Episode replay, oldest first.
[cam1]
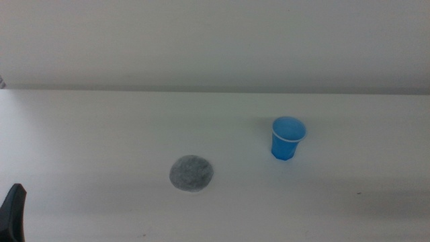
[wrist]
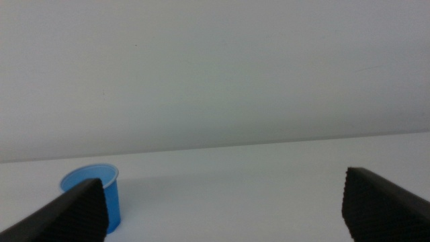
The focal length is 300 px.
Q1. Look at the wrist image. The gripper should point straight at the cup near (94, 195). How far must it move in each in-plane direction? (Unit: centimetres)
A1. left: 4.9 cm and up: 0.8 cm

